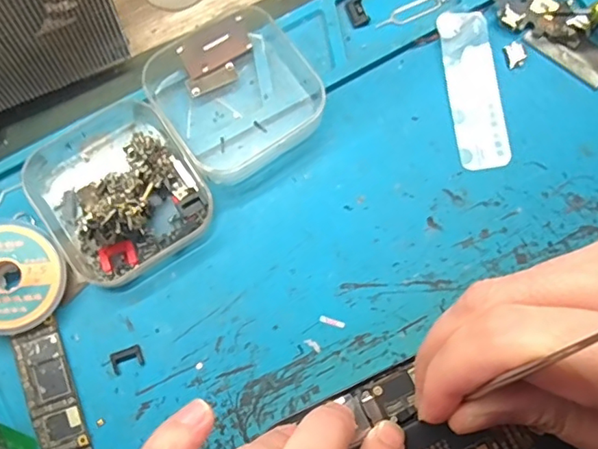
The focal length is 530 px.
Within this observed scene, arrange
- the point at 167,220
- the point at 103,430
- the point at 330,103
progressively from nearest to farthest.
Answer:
the point at 103,430 → the point at 167,220 → the point at 330,103

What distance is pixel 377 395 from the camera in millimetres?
202

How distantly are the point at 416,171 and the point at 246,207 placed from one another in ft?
0.24

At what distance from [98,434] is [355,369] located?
4.15 inches

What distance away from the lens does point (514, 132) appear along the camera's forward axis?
246 millimetres

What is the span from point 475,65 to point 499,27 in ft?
0.07

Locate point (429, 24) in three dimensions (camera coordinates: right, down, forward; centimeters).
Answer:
(5.7, -8.6, 25.6)

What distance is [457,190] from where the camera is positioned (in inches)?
9.33

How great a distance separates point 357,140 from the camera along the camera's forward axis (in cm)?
24.3

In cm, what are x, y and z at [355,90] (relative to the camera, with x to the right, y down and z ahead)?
(2.4, -5.7, 25.0)

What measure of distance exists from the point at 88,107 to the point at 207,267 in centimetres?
9.5

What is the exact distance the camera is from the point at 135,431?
0.648 feet

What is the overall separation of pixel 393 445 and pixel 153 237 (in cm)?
12.5

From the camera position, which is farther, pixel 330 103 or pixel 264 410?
pixel 330 103

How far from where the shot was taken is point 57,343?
0.20m

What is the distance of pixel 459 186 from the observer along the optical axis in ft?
0.78

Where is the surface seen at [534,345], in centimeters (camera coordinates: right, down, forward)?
(5.7, 3.0, 13.1)

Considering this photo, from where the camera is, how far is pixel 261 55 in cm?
24.8

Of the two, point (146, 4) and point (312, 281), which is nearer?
point (312, 281)

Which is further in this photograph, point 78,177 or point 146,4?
point 146,4

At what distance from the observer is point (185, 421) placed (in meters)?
0.15

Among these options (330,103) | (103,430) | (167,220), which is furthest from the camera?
(330,103)

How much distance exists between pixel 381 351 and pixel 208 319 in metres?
0.07
